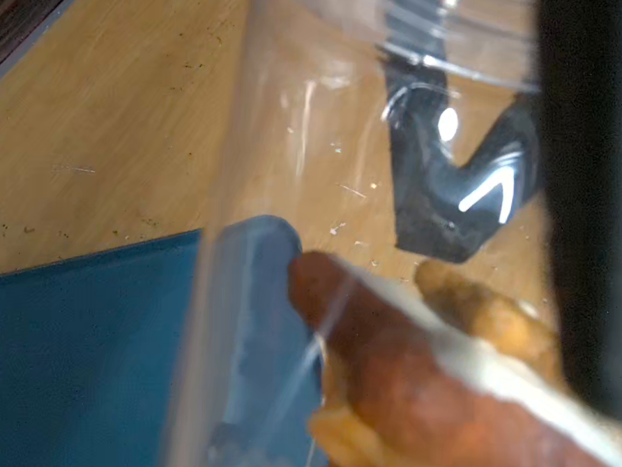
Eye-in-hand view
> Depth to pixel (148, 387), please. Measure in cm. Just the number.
34.1
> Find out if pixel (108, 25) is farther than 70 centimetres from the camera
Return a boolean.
False
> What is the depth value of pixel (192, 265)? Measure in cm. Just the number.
38.4
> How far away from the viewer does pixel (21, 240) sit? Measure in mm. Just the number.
409
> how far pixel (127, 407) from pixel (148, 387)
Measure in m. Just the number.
0.019
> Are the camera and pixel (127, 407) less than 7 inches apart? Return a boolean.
False
